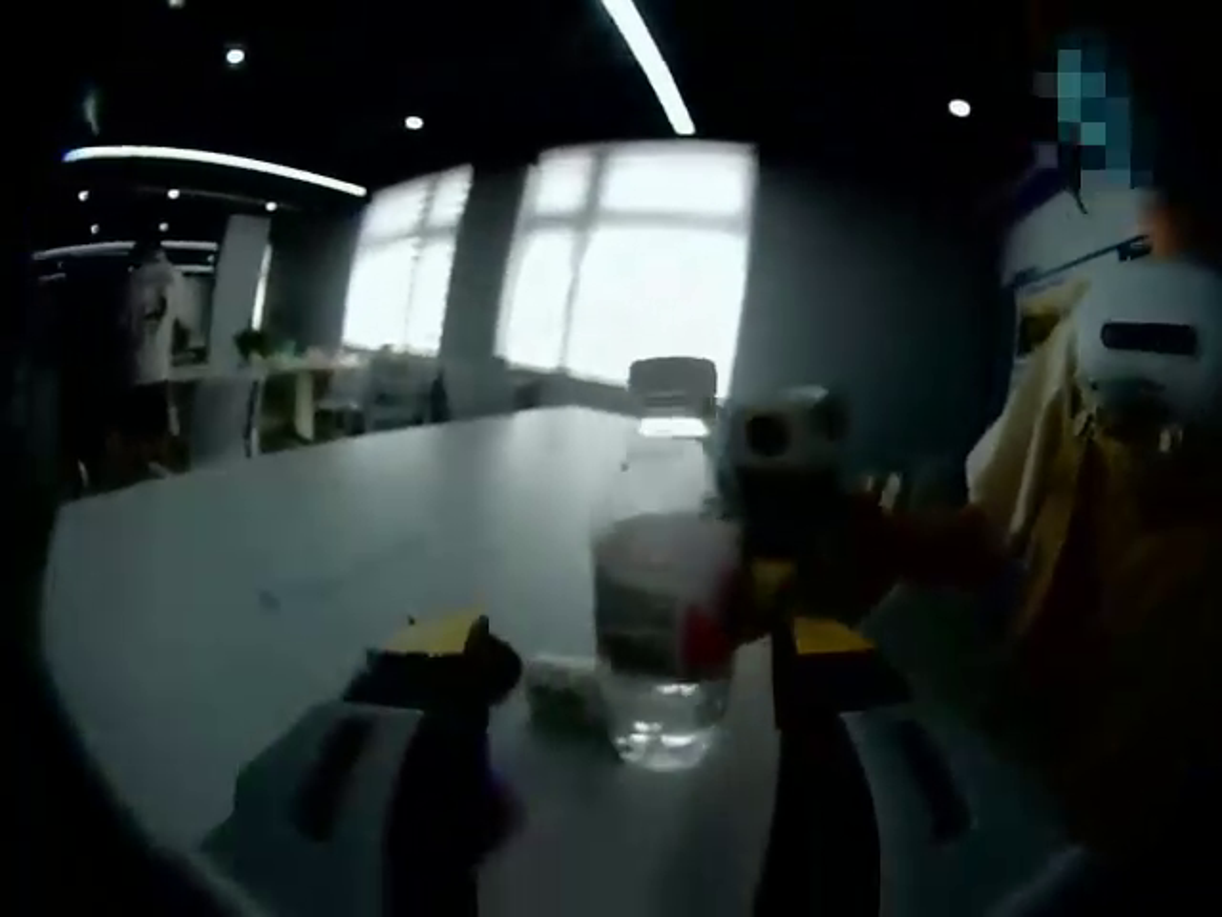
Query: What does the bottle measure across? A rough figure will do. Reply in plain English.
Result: About 5 centimetres.
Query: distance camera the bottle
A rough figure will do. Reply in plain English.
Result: The depth is 12 centimetres.
